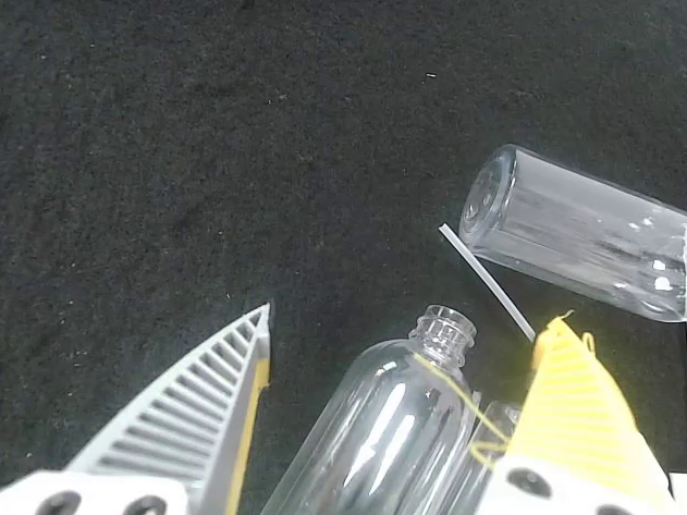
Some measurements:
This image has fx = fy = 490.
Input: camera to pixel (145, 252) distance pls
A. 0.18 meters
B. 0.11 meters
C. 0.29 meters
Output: A
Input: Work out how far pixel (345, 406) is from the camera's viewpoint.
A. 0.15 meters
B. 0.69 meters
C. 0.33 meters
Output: A
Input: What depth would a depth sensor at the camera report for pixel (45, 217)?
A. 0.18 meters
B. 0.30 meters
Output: A
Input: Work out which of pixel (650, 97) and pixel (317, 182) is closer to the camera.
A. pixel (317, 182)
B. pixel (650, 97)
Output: A
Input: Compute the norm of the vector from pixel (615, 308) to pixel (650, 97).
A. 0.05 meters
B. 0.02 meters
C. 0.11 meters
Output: C
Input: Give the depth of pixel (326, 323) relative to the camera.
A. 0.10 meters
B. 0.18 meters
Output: B
